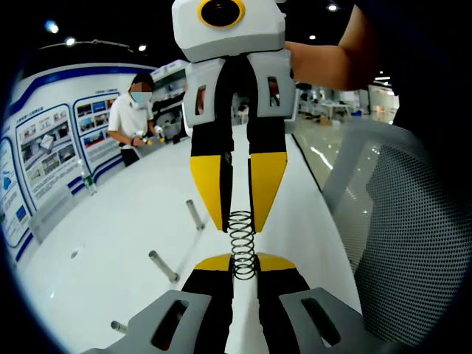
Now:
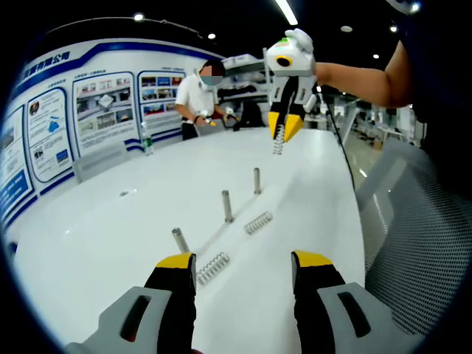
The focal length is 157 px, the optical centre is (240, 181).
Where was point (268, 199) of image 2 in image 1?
[216, 231]
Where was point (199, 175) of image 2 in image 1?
[138, 213]
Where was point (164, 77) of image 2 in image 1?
[99, 101]
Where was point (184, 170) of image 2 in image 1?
[123, 209]
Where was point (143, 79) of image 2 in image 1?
[79, 109]
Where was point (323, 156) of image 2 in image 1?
hidden
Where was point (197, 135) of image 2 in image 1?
[138, 157]
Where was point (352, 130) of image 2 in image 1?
[296, 113]
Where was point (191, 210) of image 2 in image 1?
[133, 267]
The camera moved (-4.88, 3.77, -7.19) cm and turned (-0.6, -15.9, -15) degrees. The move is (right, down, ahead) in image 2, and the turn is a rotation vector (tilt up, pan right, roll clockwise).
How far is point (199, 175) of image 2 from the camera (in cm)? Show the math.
Match in image 1: (138, 213)
Lens distortion: too large to triangulate
Depth by eye ≈ 47.1 cm
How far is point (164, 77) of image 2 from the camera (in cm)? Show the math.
Match in image 1: (99, 101)
Lens distortion: too large to triangulate
Depth by eye ≈ 185.1 cm
